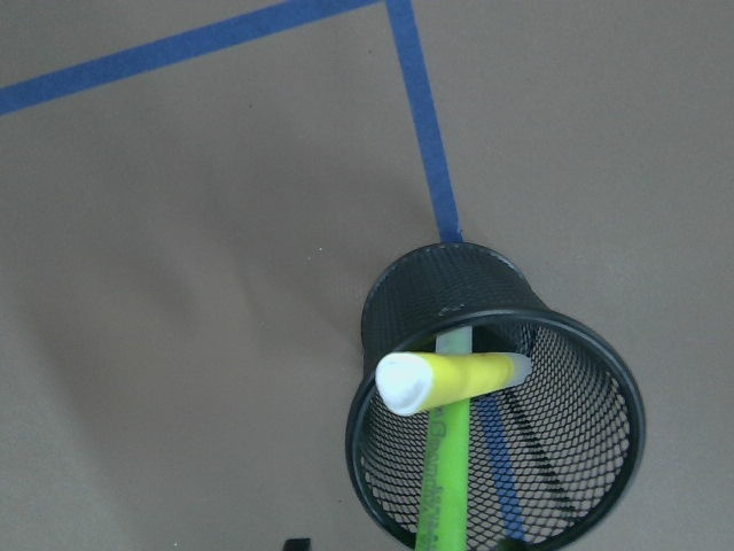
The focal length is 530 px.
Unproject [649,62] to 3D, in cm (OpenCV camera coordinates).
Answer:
(11.6, -8.9, 21.8)

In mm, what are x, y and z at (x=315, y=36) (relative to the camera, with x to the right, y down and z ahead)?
(-21, -98, 216)

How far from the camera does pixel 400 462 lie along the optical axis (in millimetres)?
201

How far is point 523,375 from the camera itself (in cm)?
23.5

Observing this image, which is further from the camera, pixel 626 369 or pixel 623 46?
pixel 623 46

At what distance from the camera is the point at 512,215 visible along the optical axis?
236 millimetres

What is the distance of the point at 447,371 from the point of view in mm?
147

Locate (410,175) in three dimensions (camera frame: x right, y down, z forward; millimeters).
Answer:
(19, -45, 231)

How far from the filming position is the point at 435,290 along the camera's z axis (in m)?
0.186

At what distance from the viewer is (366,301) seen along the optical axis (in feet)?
0.804

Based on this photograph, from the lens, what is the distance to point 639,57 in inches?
8.58

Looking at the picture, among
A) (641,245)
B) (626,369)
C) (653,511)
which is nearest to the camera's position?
(626,369)

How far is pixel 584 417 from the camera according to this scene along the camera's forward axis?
0.192 m

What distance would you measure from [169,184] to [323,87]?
7.9cm

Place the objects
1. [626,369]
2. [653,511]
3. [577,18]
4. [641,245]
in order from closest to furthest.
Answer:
[626,369], [577,18], [641,245], [653,511]

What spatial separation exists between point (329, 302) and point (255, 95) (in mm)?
96

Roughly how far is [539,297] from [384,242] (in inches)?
3.01

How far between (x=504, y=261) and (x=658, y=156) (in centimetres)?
7.9

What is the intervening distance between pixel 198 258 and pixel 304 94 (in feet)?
0.285

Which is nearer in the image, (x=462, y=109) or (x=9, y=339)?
(x=462, y=109)

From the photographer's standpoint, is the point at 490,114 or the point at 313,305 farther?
the point at 313,305

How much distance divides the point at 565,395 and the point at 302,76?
0.550ft

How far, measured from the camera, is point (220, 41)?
21.6 cm
